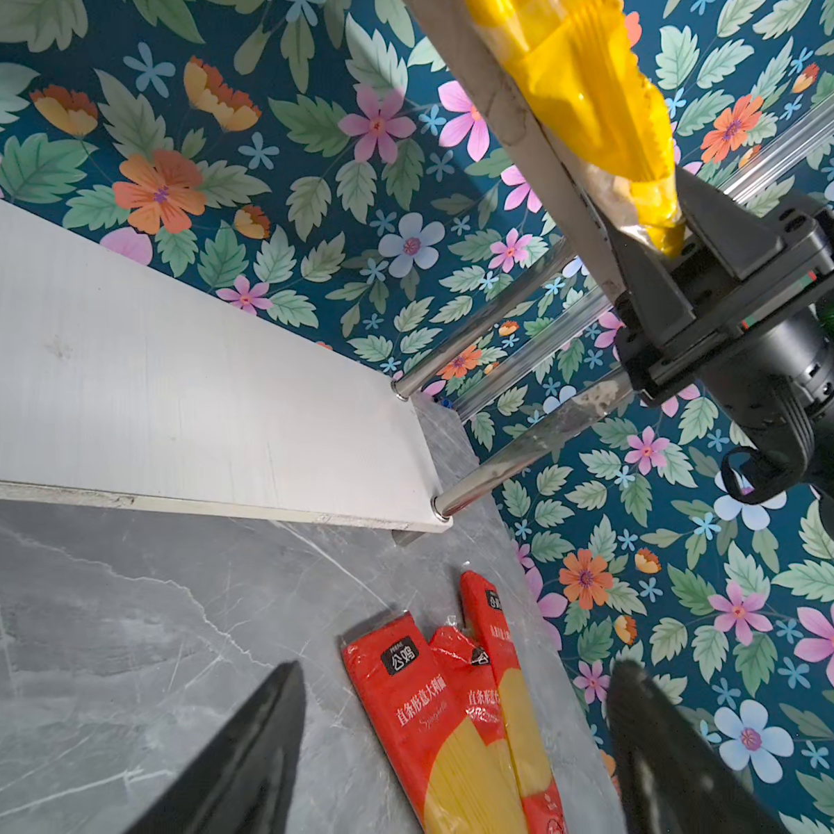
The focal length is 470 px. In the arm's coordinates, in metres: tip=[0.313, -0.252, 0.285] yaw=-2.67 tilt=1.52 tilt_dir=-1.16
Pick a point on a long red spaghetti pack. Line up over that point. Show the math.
Long red spaghetti pack: pixel (454, 783)
Spot straight below the gripper: below the image
Offset right in the image: about 0.253 m
Offset up in the image: about 0.131 m
Image right, in the arm's axes = (cos(yaw), sin(yaw)) = (cos(-2.67), sin(-2.67)) = (-0.891, -0.454)
Image up, in the arm's axes = (-sin(yaw), cos(yaw)) = (0.454, -0.891)
Move = offset right * image right + offset up * image up = 0.253 * (-0.891, -0.454) + 0.131 * (0.454, -0.891) = (-0.166, -0.232) m
Target = tip + move = (0.313, -0.252) + (-0.166, -0.232) = (0.147, -0.484) m
Distance to move = sqrt((-0.166)^2 + (-0.232)^2) = 0.285 m
Lined up already (within 0.02 m)? 0.285 >= 0.02, so no
